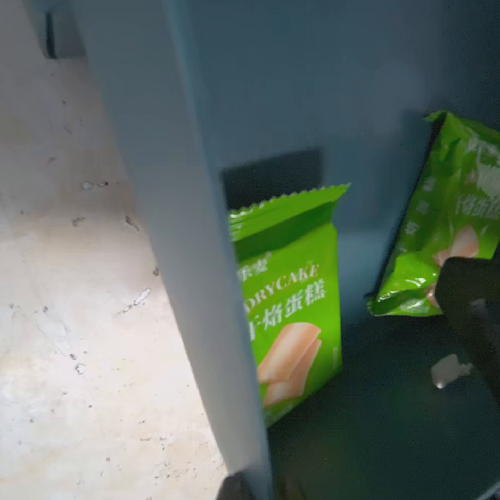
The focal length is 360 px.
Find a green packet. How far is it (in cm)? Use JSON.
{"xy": [477, 165], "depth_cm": 12.6}
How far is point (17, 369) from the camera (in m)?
0.156
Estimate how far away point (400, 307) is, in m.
0.141
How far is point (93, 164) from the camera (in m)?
0.148
